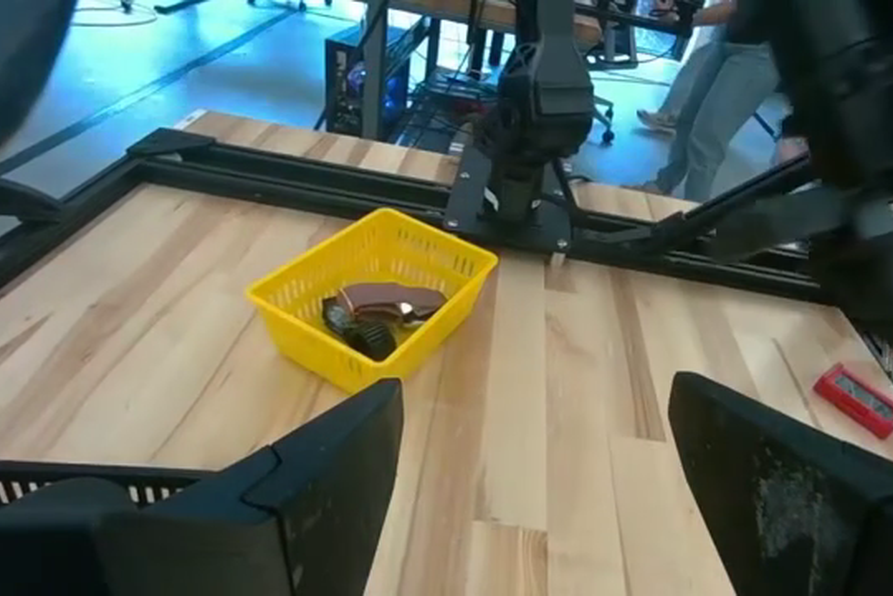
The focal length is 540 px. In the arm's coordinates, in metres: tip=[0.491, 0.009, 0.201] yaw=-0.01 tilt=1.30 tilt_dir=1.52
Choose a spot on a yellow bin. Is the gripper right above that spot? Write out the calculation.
Yellow bin: at (442, 249)
Where the gripper would land: below the picture
Offset right in the picture ≈ -0.032 m
Offset up in the picture ≈ 0.303 m
Picture right, in the arm's axes = (cos(yaw), sin(yaw)) = (cos(-0.01), sin(-0.01)) = (1.000, -0.010)
Picture up, in the arm's axes = (-sin(yaw), cos(yaw)) = (0.010, 1.000)
Move = offset right × picture right + offset up × picture up = -0.032 × (1.000, -0.010) + 0.303 × (0.010, 1.000) = (-0.029, 0.303) m
Target = tip + move = (0.491, 0.009) + (-0.029, 0.303) = (0.462, 0.312) m
Distance to move = √((-0.029)² + 0.303²) = 0.304 m
Lined up (within 0.02 m)? 0.304 ≥ 0.02, so no
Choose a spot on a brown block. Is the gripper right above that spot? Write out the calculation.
Brown block: at (382, 305)
Where the gripper would land: below the picture
Offset right in the picture ≈ -0.067 m
Offset up in the picture ≈ 0.234 m
Picture right, in the arm's axes = (cos(yaw), sin(yaw)) = (cos(-0.01), sin(-0.01)) = (1.000, -0.010)
Picture up, in the arm's axes = (-sin(yaw), cos(yaw)) = (0.010, 1.000)
Move = offset right × picture right + offset up × picture up = -0.067 × (1.000, -0.010) + 0.234 × (0.010, 1.000) = (-0.065, 0.235) m
Target = tip + move = (0.491, 0.009) + (-0.065, 0.235) = (0.426, 0.244) m
Distance to move = √((-0.065)² + 0.235²) = 0.244 m
Lined up (within 0.02 m)? 0.244 ≥ 0.02, so no
